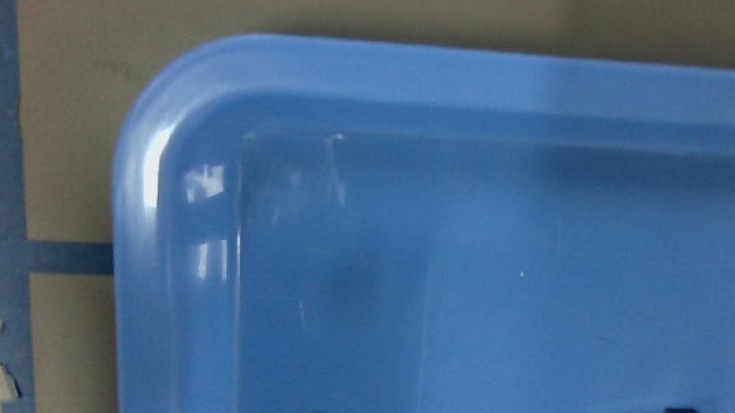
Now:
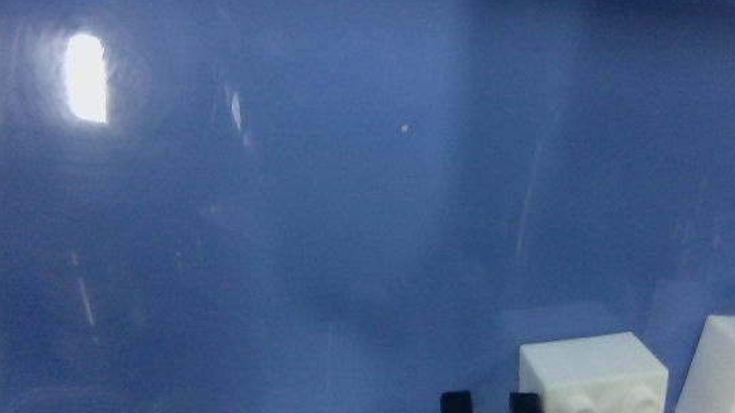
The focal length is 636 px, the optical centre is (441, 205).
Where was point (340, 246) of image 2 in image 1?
[468, 359]
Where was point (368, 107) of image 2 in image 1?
[488, 261]
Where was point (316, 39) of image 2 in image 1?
[453, 217]
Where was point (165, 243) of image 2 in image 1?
[348, 359]
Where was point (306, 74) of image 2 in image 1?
[446, 241]
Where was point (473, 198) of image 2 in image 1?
[565, 322]
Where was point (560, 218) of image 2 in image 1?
[631, 336]
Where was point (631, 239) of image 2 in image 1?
[689, 350]
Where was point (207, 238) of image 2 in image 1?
[377, 354]
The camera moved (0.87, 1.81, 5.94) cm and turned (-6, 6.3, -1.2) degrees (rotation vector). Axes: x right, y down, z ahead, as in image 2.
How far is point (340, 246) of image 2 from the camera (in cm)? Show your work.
In image 1: (468, 359)
Lens distortion: small
Without the rotation = (468, 359) rotated by (6, -6.3, 1.2) degrees = (396, 290)
Shift in x = 396 - 340 = 56 px
Pixels from centre = 396 - 441 = -45 px
Depth = (focal length · move right - pixels from centre · move ahead) / shift = (636 · 0.87 - (-45) · 5.94) / 56 = (553.32 - (-267.3)) / 56 = 820.62 / 56 = 14.7 cm
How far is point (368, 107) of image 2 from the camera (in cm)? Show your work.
In image 1: (488, 261)
Lens distortion: small
Without the rotation = (488, 261) rotated by (6, -6.3, 1.2) degrees = (417, 194)
Shift in y = 194 - 107 = 87 px
Pixels from centre = 194 - 205 = -11 px
Depth = (focal length · move down - pixels from centre · move ahead) / shift = (636 · 1.81 - (-11) · 5.94) / 87 = (1151.16 - (-65.34)) / 87 = 1216.5 / 87 = 14.0 cm
